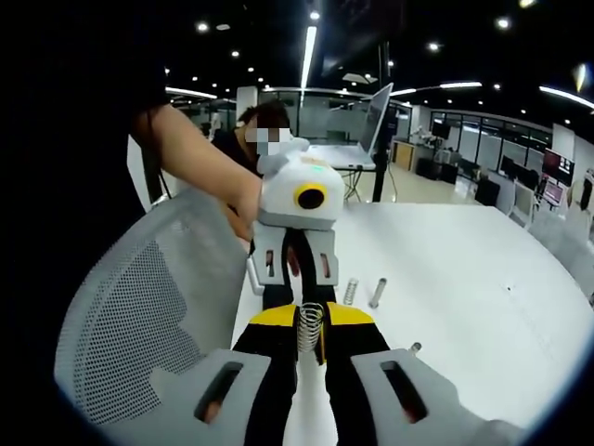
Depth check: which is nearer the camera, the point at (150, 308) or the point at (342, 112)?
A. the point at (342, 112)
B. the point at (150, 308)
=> B
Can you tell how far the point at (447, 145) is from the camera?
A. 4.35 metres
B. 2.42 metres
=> A
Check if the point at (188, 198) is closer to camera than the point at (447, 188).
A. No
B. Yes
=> B
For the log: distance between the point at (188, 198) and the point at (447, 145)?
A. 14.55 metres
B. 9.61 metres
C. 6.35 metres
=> C
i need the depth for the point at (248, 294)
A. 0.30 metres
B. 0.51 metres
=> A
